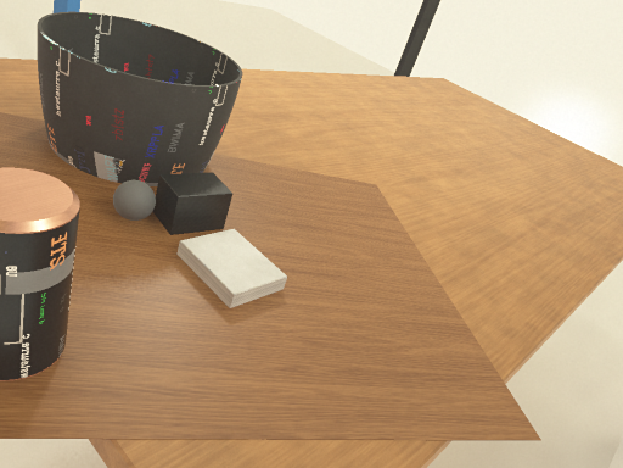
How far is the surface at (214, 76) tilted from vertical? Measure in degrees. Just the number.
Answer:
4
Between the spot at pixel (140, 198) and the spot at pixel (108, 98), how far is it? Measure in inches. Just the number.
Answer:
4
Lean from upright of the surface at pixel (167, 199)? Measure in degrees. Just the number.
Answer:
0
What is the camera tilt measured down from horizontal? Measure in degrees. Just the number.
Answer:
29
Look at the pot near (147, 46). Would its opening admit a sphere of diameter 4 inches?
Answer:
yes
